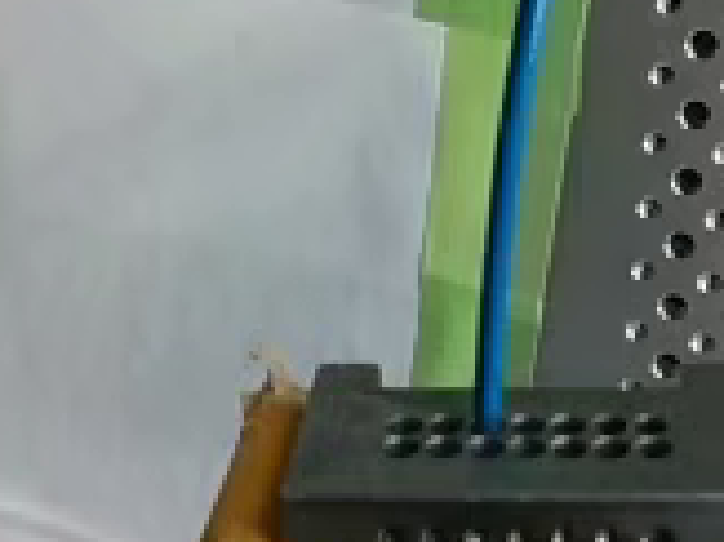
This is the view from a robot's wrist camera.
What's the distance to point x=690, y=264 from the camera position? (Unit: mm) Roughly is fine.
It's about 383 mm away.
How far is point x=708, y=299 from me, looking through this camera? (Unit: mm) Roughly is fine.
Close to 385 mm.
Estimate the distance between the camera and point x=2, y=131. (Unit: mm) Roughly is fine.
477 mm, roughly.
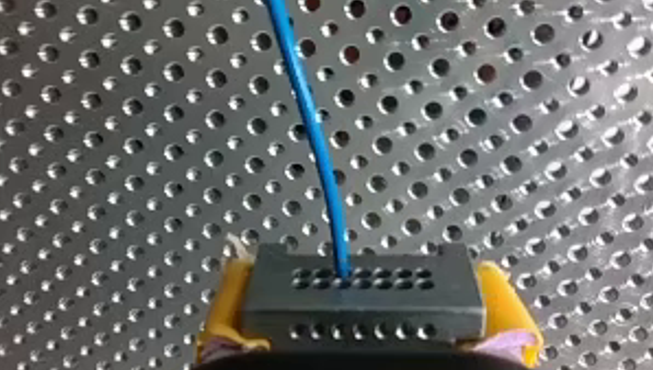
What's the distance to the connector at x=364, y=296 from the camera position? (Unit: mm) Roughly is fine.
It's about 110 mm away.
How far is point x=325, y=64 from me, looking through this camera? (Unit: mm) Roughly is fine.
Close to 297 mm.
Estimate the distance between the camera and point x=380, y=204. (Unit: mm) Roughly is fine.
321 mm, roughly.
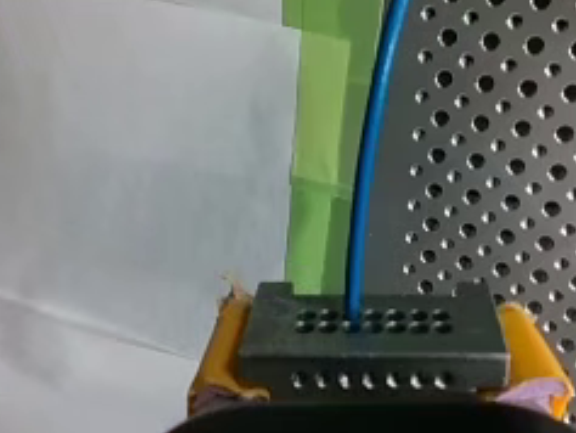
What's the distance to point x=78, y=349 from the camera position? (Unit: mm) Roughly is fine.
It's about 562 mm away.
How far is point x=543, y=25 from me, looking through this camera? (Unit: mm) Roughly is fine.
Close to 323 mm.
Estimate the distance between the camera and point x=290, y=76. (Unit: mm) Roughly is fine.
382 mm, roughly.
